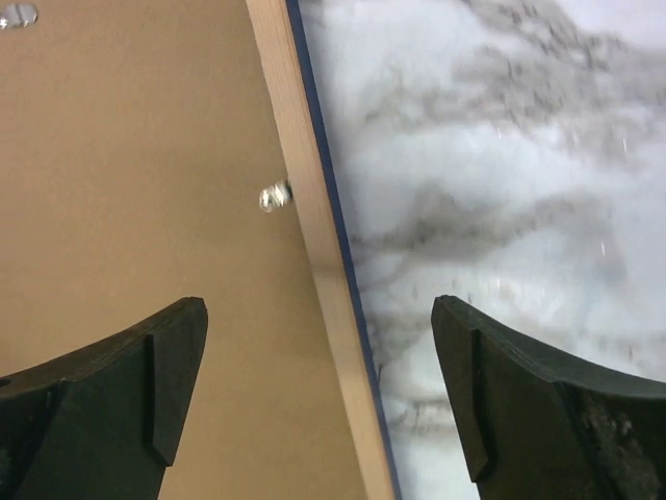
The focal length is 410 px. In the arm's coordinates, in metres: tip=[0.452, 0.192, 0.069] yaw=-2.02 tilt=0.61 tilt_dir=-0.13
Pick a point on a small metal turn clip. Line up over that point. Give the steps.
Small metal turn clip: at (278, 195)
Where the gripper would land: (336, 276)
Error right in the picture ≈ -0.030 m
Error up in the picture ≈ 0.032 m
Picture right, in the arm's axes = (cos(yaw), sin(yaw)) = (cos(-2.02), sin(-2.02)) = (-0.434, -0.901)
Picture up, in the arm's axes = (-sin(yaw), cos(yaw)) = (0.901, -0.434)
Move = error right × picture right + error up × picture up = -0.030 × (-0.434, -0.901) + 0.032 × (0.901, -0.434) = (0.042, 0.013) m
Target = tip + move = (0.452, 0.192) + (0.042, 0.013) = (0.494, 0.205) m
Length of the move = √(0.042² + 0.013²) = 0.044 m
Lined up before moving (within 0.02 m)? 0.044 ≥ 0.02, so no
